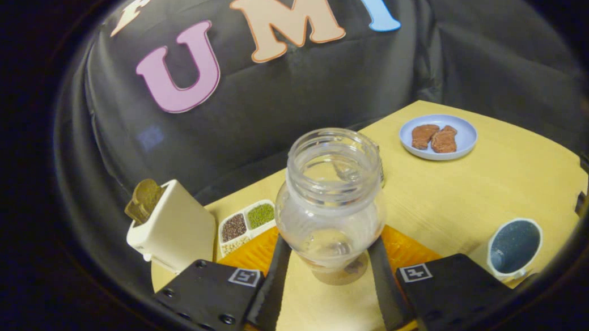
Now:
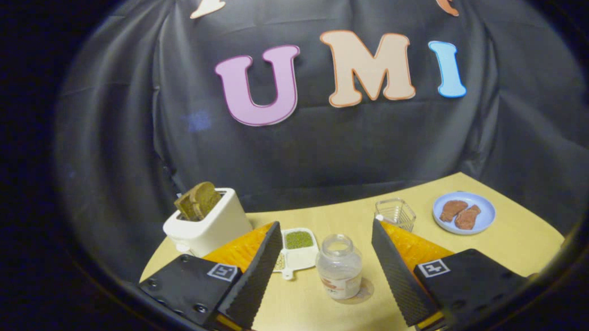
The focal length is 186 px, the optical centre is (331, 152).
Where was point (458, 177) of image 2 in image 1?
[418, 104]
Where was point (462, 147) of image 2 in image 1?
[413, 76]
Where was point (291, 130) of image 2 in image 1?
[223, 101]
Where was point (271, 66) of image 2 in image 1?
[187, 46]
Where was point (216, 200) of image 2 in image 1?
[160, 196]
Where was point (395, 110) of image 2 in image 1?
[328, 53]
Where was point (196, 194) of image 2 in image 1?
[137, 194]
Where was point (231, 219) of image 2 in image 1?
[184, 212]
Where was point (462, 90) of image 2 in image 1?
[396, 24]
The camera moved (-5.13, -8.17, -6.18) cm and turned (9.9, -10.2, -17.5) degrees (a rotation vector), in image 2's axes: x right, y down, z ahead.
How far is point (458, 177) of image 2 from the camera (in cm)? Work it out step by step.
Match in image 1: (418, 104)
Lens distortion: too large to triangulate
Depth by eye: about 68.1 cm
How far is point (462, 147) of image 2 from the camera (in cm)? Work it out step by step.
Match in image 1: (413, 76)
Lens distortion: too large to triangulate
Depth by eye: about 74.3 cm
